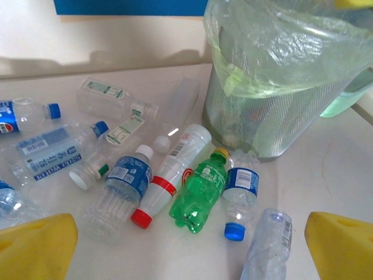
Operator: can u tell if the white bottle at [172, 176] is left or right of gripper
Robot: left
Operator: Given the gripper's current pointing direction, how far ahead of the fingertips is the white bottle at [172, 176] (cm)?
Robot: 24.0 centimetres
